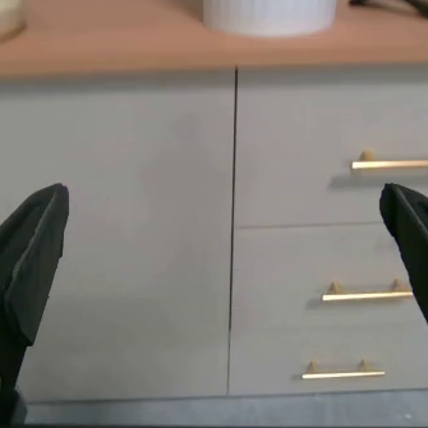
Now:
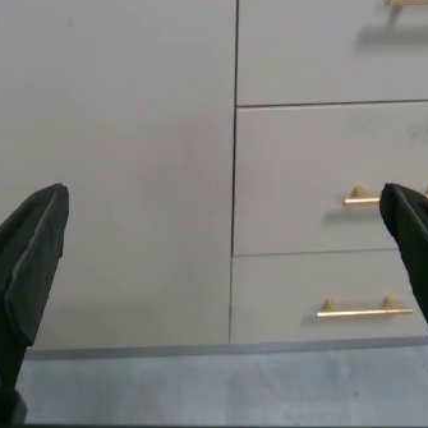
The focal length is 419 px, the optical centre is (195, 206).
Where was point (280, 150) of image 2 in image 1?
[269, 259]
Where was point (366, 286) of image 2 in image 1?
[344, 353]
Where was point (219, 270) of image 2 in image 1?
[219, 341]
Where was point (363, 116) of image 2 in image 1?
[337, 236]
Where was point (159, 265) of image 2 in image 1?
[168, 338]
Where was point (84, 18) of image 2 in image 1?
[113, 174]
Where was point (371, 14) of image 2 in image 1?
[341, 169]
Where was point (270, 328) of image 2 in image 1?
[262, 383]
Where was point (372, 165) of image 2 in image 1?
[346, 268]
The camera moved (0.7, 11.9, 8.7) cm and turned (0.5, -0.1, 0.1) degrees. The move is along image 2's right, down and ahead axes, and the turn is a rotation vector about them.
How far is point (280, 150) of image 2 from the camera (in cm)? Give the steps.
Match in image 1: (269, 259)
Lens distortion: small
Without the rotation = (269, 259) rotated by (-0.5, 0.1, -0.1) degrees = (270, 263)
Parallax in y = 263 − 150 = 113 px
Pixels from centre = 263 − 206 = 57 px
Depth = (focal length × move down − pixels from centre × move ahead) / parallax = (419 × 11.9 − 57 × 8.7) / 113 = (4986.1 − 495.9) / 113 = 4490.2 / 113 = 39.7 cm
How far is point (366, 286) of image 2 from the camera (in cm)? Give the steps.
Match in image 1: (344, 353)
Lens distortion: small
Without the rotation = (344, 353) rotated by (-0.5, 0.1, -0.1) degrees = (346, 357)
Parallax in y = 357 − 286 = 71 px
Pixels from centre = 357 − 206 = 151 px
Depth = (focal length × move down − pixels from centre × move ahead) / parallax = (419 × 11.9 − 151 × 8.7) / 71 = (4986.1 − 1313.7) / 71 = 3672.4 / 71 = 51.7 cm
